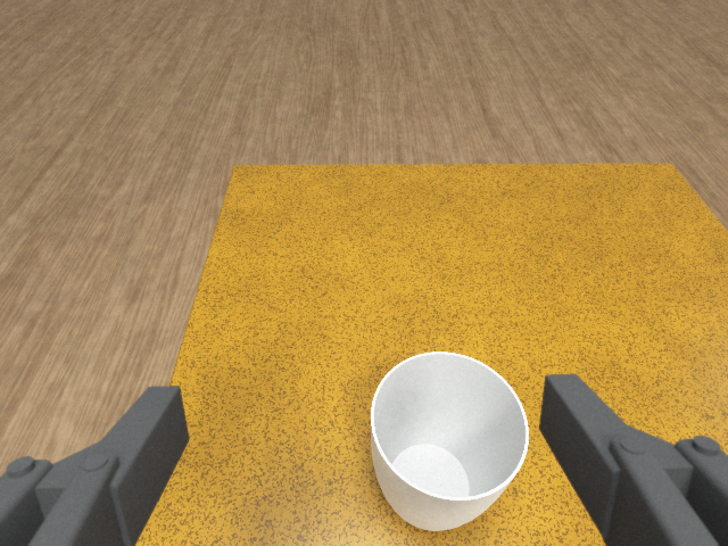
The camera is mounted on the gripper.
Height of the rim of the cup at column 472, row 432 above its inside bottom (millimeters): 101
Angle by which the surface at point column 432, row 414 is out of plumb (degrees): 10
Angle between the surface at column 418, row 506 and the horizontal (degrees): 88
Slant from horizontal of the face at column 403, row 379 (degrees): 89
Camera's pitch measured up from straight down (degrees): 43
